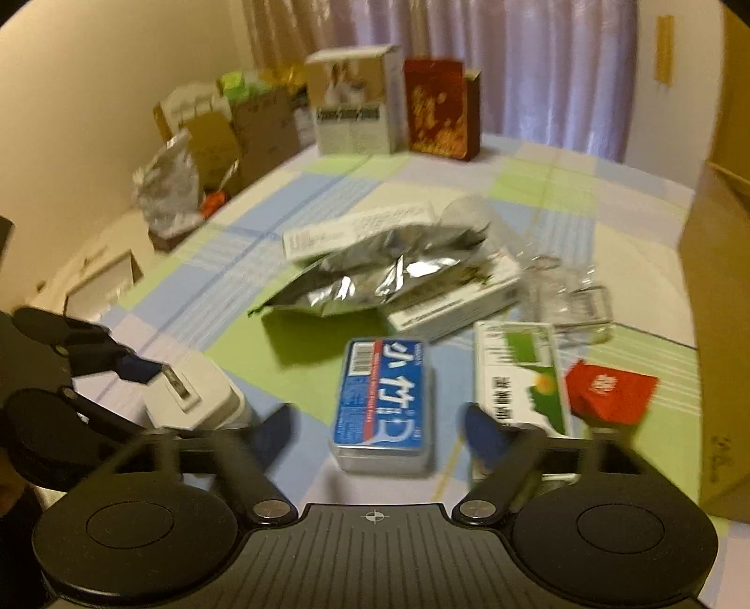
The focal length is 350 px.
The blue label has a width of 4.7 cm.
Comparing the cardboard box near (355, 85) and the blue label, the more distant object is the cardboard box.
